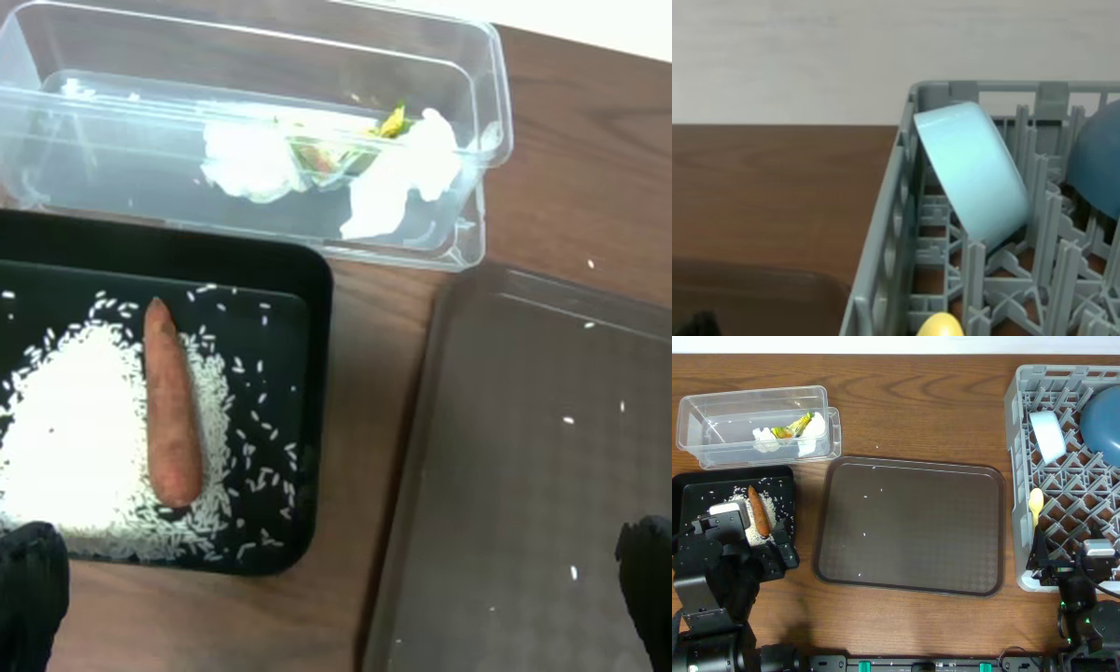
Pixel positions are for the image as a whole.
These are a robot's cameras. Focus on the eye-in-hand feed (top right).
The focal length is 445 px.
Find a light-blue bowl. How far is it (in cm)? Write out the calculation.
Pixel: (974, 170)
Edge pixels: (944, 106), (1009, 237)
Size in pixels = √((1009 - 944)² + (237 - 106)²) = 146 px
True size ≈ 10.2 cm
Distance from the camera = focal length · true size / size in pixels = 445 · 10.2 / 146 = 31.1 cm
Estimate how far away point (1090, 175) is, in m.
0.340
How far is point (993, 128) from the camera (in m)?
0.305
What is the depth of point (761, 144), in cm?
57.2
